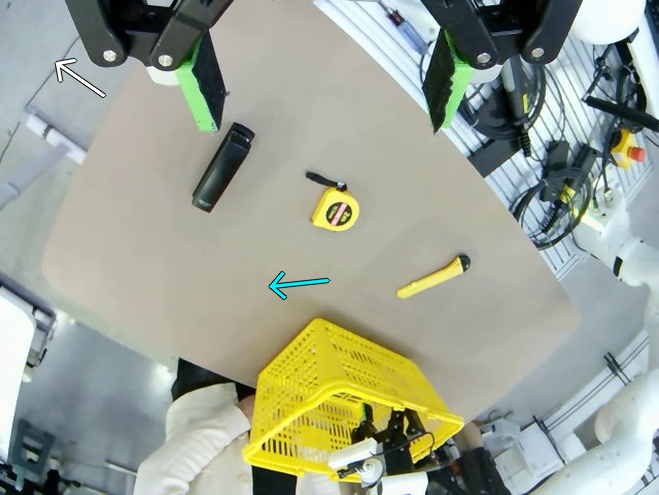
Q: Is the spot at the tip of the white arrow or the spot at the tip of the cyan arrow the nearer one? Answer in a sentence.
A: The spot at the tip of the cyan arrow is the nearer one.
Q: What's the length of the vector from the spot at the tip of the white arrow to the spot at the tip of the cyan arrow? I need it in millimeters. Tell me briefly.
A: Approximately 1283 millimetres.
